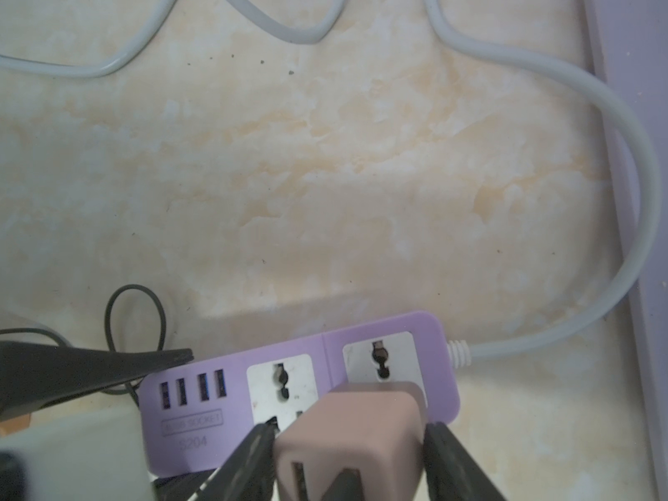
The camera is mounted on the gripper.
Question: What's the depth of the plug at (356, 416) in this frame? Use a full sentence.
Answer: The distance between the lens and the plug at (356, 416) is 8.4 centimeters.

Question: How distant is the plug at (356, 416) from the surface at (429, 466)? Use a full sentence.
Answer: From the surface at (429, 466) to the plug at (356, 416) it is 2.9 centimeters.

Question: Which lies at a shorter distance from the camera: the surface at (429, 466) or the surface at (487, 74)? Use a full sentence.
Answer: The nearer to the camera, of the surface at (429, 466) and the surface at (487, 74), is the surface at (429, 466).

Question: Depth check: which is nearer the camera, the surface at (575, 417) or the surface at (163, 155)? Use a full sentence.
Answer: Measured from the camera, the closer of the surface at (575, 417) and the surface at (163, 155) is the surface at (575, 417).

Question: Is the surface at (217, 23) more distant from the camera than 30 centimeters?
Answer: No

